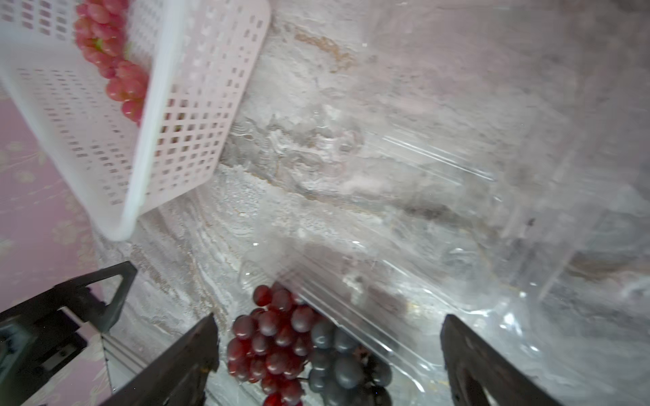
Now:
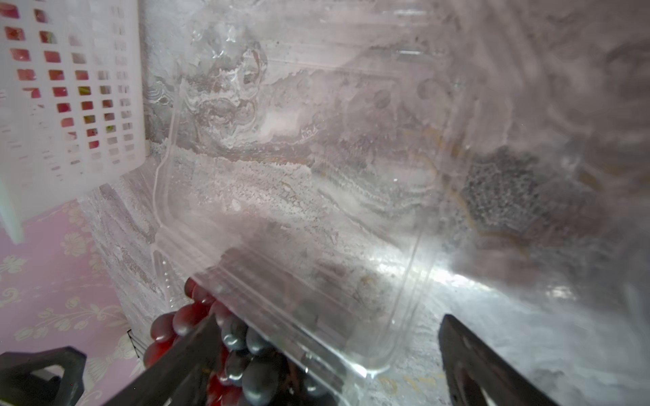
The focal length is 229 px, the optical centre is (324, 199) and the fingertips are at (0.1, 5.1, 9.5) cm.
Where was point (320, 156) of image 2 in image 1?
[392, 214]
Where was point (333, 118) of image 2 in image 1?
[409, 193]
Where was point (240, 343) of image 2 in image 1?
[328, 343]
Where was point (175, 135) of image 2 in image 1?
[252, 165]
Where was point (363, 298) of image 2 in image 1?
[404, 318]
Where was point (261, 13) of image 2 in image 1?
[367, 112]
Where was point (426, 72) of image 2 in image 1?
[479, 185]
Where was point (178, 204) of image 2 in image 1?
[235, 219]
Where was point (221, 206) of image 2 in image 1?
[284, 230]
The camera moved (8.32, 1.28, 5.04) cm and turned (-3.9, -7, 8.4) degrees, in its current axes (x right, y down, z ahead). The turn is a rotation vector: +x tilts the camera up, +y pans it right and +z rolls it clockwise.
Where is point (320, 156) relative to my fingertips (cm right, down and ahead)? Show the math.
In image 1: (392, 214)
Lens distortion: small
Without the rotation = (392, 214) rotated by (3.9, 7, -8.4) degrees = (424, 186)
Disparity in x = 424 - 320 = 104 px
Pixels from centre = 424 - 324 = 100 px
Depth = (focal length * move right - pixels from centre * move ahead) / disparity = (229 * 8.32 - 100 * 5.04) / 104 = (1905.28 - 504) / 104 = 1401.28 / 104 = 13.5 cm
Right of the camera: about -0.2 cm
Down from the camera: about -2.4 cm
From the fingertips = (right, down, depth) - fingertips = (-0.2, -2.4, 13.5) - (0.1, 5.1, 9.5) = (-0.3, -7.5, 4.0) cm
Would the fingertips close on that exact spot? no
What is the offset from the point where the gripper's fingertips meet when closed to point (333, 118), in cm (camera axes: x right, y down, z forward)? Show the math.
In image 1: (409, 193)
Lens distortion: small
Without the rotation = (409, 193) rotated by (3.9, 7, -8.4) degrees = (440, 161)
Disparity in x = 440 - 333 = 107 px
Pixels from centre = 440 - 324 = 116 px
Depth = (focal length * move right - pixels from centre * move ahead) / disparity = (229 * 8.32 - 116 * 5.04) / 107 = (1905.28 - 584.64) / 107 = 1320.64 / 107 = 12.3 cm
Right of the camera: about 0.5 cm
Down from the camera: about -4.1 cm
From the fingertips = (right, down, depth) - fingertips = (0.5, -4.1, 12.3) - (0.1, 5.1, 9.5) = (0.4, -9.2, 2.8) cm
Would the fingertips close on that exact spot? no
